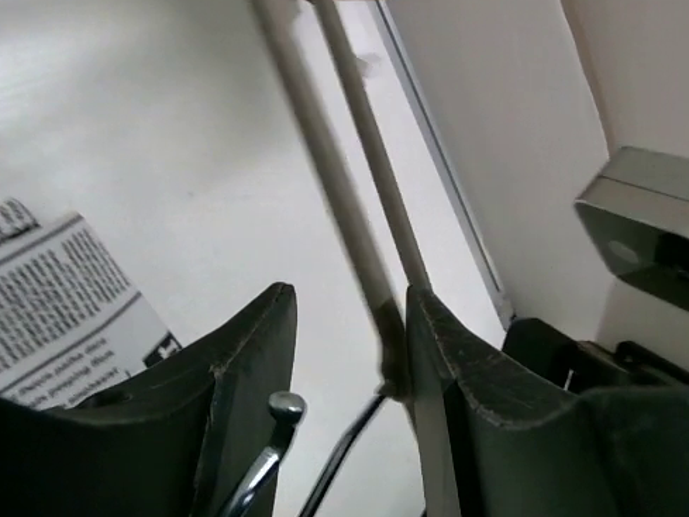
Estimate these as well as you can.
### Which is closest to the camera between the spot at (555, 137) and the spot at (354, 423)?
The spot at (354, 423) is closer to the camera.

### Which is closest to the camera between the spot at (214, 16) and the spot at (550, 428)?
The spot at (550, 428) is closer to the camera.

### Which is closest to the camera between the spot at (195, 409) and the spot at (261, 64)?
The spot at (195, 409) is closer to the camera.

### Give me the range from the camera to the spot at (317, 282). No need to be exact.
I'd estimate 436 mm.

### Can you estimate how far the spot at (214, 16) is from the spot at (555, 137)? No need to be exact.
Roughly 397 mm.

